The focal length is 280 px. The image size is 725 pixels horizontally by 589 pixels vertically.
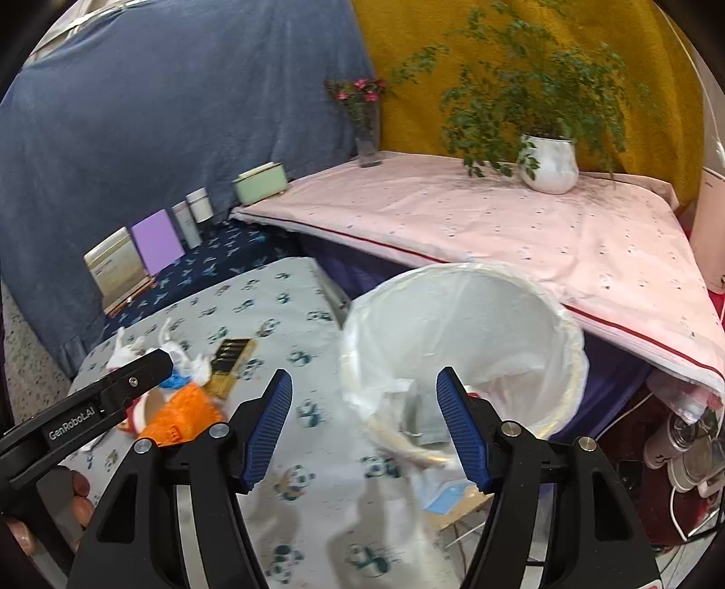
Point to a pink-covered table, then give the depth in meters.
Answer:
[499, 226], 0.419 meters

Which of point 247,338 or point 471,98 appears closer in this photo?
point 247,338

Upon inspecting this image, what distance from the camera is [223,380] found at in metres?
0.289

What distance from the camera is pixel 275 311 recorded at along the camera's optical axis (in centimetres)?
40.3

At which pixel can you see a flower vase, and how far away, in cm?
[366,136], 100.7 cm

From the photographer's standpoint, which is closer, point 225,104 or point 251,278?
point 251,278

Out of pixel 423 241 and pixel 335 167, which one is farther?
pixel 335 167

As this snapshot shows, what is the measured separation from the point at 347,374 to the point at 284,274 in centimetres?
28.9

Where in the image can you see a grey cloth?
(425, 412)

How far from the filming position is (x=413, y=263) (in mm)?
414

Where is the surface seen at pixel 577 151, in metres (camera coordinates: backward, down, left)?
(-0.548, -0.446, -0.622)

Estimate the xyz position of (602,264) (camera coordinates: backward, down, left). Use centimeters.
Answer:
(-28.1, -5.6, -33.0)

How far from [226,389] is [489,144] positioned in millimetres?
676

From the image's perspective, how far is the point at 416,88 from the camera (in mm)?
806

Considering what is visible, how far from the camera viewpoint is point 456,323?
39.1 cm

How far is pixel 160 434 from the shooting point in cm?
21.9

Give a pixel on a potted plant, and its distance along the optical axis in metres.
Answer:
(548, 167), 0.468 metres

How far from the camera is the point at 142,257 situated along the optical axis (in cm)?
79.6

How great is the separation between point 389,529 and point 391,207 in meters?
0.548

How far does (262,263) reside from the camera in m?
0.836

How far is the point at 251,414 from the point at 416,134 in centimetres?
120.1

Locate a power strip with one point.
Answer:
[679, 457]

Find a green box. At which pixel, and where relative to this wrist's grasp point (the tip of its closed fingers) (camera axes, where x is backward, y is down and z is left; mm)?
[261, 183], offset (-753, -465, 364)
